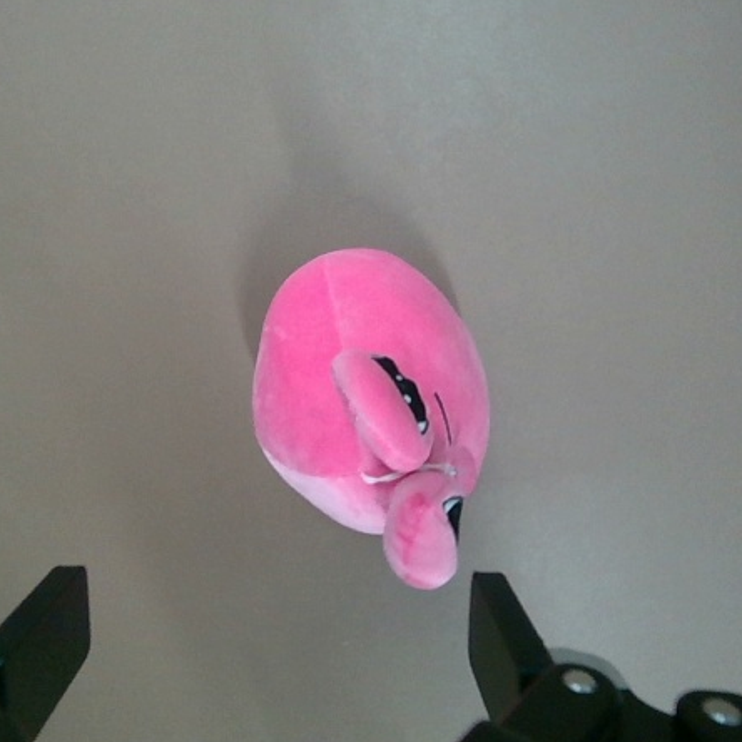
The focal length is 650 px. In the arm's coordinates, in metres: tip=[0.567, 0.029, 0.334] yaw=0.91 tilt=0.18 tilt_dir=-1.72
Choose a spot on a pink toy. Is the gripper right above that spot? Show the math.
Pink toy: at (365, 391)
Where the gripper would land: (354, 425)
Gap right in the picture ≈ 0.009 m
Gap up in the picture ≈ 0.027 m
Picture right, in the arm's axes = (cos(yaw), sin(yaw)) = (cos(0.91), sin(0.91)) = (0.614, 0.790)
Picture up, in the arm's axes = (-sin(yaw), cos(yaw)) = (-0.790, 0.614)
Move = gap right * picture right + gap up * picture up = 0.009 * (0.614, 0.790) + 0.027 * (-0.790, 0.614) = (-0.016, 0.024) m
Target = tip + move = (0.567, 0.029) + (-0.016, 0.024) = (0.551, 0.053) m
Length of the move = sqrt((-0.016)^2 + 0.024^2) = 0.029 m
Lined up (within 0.02 m)? 0.029 >= 0.02, so no
